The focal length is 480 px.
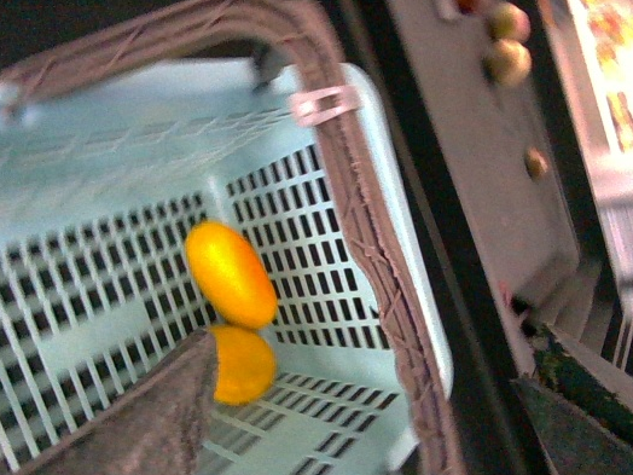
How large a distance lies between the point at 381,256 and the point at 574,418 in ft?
0.367

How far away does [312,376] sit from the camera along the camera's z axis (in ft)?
1.478

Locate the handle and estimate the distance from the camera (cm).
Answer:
[363,219], 19.0 cm

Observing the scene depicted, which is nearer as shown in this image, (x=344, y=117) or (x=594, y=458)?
(x=594, y=458)

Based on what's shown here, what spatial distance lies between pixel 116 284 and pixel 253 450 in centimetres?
17.2

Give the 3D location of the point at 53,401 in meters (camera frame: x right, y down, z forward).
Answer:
(-0.191, 0.119, 0.351)

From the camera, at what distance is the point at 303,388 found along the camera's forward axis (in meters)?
0.432

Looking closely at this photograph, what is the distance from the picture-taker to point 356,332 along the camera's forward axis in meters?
0.406

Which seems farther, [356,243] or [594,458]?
[356,243]

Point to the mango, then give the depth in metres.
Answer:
[232, 271], 0.424 metres

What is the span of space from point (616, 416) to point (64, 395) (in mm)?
377

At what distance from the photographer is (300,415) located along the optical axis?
1.290 ft

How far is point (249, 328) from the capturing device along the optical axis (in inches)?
17.74

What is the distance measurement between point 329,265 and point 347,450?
0.145m

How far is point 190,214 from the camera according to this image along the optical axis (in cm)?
45.5

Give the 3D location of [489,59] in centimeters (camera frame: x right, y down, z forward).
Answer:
(34.0, -34.8, 93.4)

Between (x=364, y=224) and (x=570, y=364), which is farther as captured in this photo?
(x=364, y=224)

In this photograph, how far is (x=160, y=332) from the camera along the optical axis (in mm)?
413

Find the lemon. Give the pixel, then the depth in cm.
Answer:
[242, 365], 42.7 cm

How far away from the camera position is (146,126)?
0.791 ft
